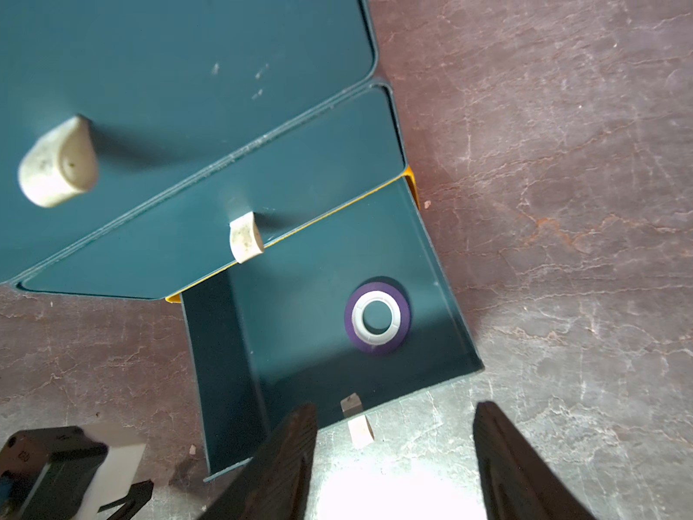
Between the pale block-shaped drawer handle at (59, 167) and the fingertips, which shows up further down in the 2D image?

the fingertips

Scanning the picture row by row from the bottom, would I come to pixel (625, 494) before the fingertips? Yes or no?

yes

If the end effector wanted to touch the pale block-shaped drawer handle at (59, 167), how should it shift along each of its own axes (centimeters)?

left 8.8 centimeters, up 7.3 centimeters, forward 1.5 centimeters

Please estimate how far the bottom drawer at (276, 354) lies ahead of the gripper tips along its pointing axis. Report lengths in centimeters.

12.7 centimeters

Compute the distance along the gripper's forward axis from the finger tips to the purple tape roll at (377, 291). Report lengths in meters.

0.140 meters

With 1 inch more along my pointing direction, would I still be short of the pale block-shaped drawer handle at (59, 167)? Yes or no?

no

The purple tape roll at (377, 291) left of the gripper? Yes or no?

yes

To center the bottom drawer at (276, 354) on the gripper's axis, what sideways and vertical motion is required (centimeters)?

left 10.1 centimeters, down 9.8 centimeters

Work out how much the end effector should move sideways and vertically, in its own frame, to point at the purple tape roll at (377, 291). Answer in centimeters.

left 1.3 centimeters, down 4.5 centimeters

